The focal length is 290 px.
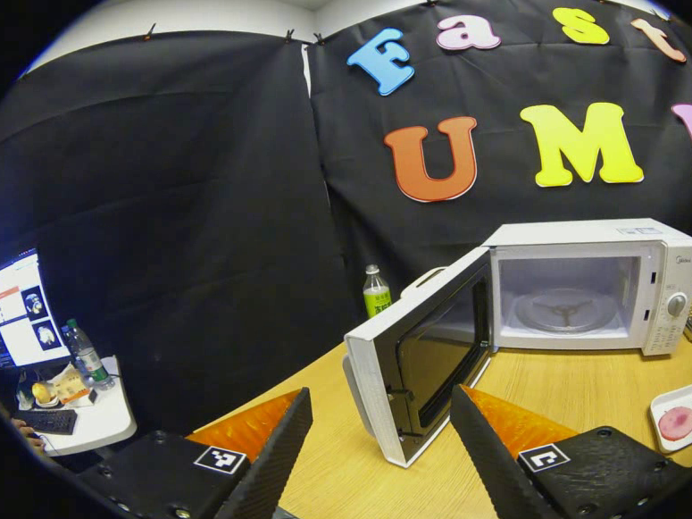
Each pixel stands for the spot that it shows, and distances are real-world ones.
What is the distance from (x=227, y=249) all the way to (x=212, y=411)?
0.62 m

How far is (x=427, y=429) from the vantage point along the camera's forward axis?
0.30 m

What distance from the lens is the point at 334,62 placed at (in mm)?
874

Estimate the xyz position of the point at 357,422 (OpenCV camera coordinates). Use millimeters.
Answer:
(9, 295, 390)

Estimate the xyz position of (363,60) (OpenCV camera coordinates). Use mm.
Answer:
(28, -840, 816)

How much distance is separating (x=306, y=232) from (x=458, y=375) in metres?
0.70

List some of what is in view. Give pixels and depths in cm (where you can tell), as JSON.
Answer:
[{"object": "white microwave", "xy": [587, 285], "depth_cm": 46.8}, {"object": "monitor", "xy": [11, 308]}, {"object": "green bottle", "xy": [377, 291], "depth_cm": 60.4}, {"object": "small white side table", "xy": [104, 419]}]

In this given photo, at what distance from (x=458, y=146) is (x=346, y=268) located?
0.60m

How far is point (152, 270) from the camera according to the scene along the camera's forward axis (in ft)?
2.28

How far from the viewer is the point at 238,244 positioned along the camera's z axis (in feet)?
2.72

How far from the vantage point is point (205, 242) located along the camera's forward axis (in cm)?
77.9

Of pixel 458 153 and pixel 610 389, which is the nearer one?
pixel 610 389

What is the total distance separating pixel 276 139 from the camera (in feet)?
2.82

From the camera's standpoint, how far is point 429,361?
0.31m

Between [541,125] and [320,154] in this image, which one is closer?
[541,125]

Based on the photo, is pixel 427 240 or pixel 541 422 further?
pixel 427 240

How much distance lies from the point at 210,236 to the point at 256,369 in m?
0.51

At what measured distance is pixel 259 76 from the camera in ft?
2.60
